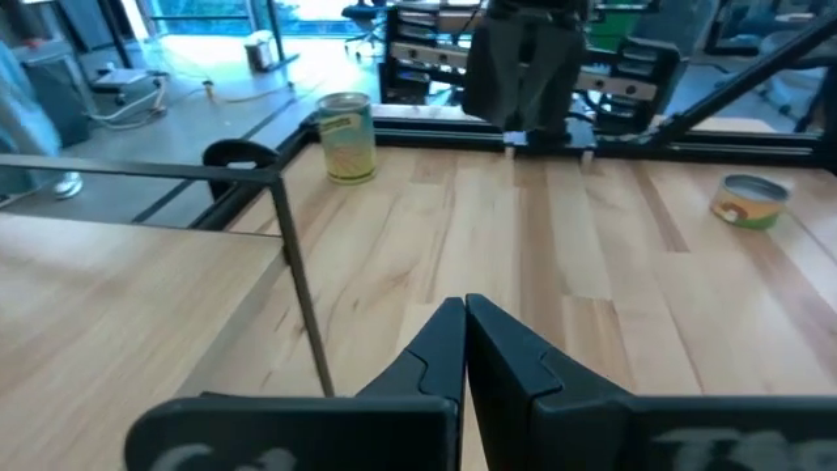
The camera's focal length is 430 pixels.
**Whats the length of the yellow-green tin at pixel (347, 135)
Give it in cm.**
Approximately 11.3 cm

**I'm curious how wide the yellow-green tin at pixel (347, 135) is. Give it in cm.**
Approximately 6.6 cm

